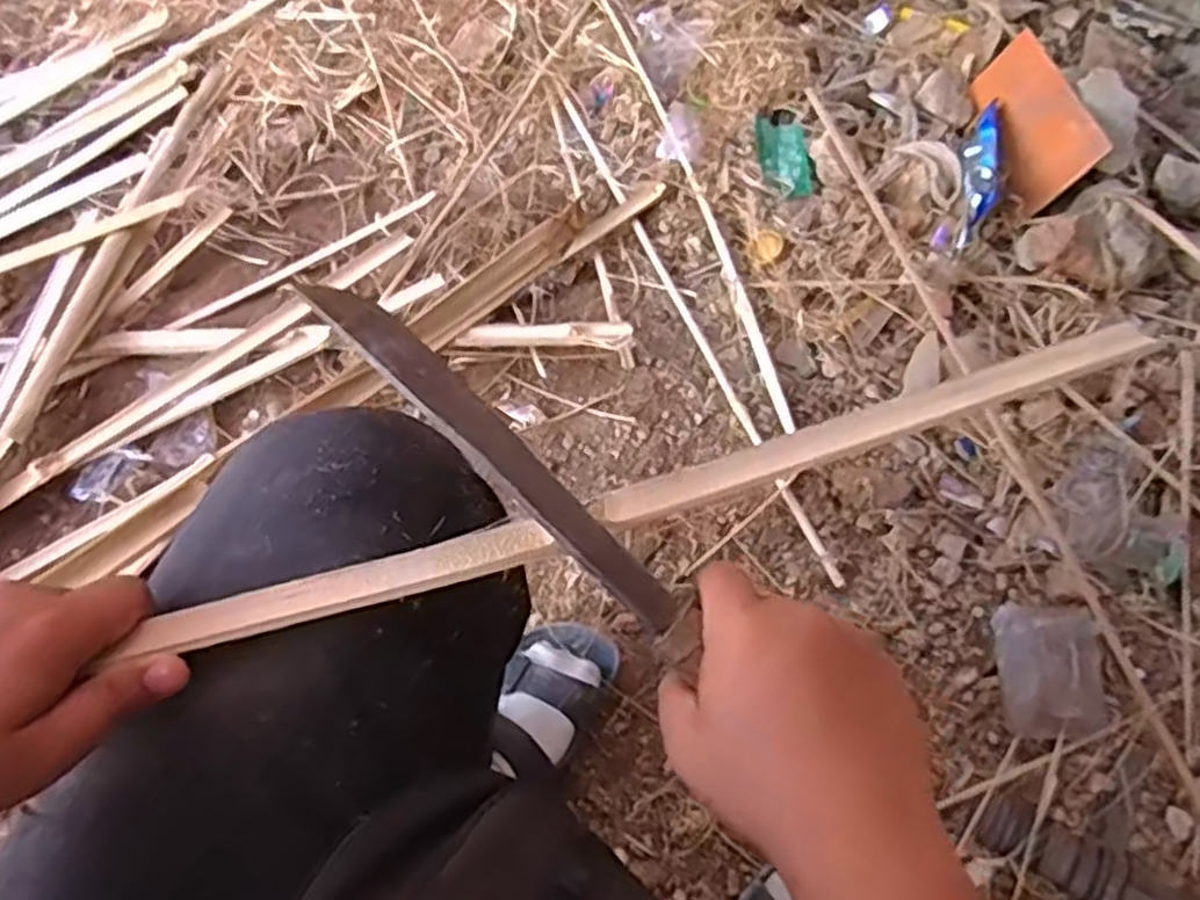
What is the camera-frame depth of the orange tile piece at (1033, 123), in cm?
96.6
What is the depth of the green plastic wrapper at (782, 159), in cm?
99.3
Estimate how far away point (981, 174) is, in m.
0.926
